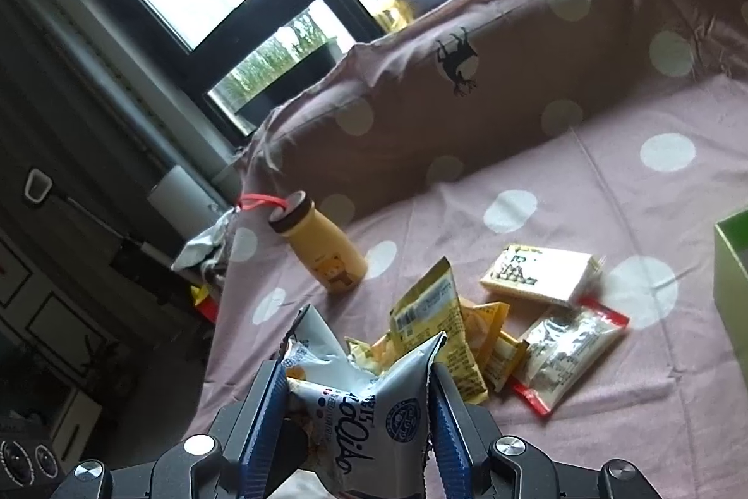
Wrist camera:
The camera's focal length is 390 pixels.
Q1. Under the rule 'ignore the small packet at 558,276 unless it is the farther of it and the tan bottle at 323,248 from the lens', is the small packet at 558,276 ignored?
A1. Yes

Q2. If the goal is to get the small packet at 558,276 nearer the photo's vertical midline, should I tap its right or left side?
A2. Right

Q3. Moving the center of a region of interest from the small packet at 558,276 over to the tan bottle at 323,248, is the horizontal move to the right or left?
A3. Left

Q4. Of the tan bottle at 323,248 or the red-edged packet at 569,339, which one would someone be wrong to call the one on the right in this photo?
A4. The tan bottle

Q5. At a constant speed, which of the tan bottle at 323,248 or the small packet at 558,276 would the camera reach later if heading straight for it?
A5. The tan bottle

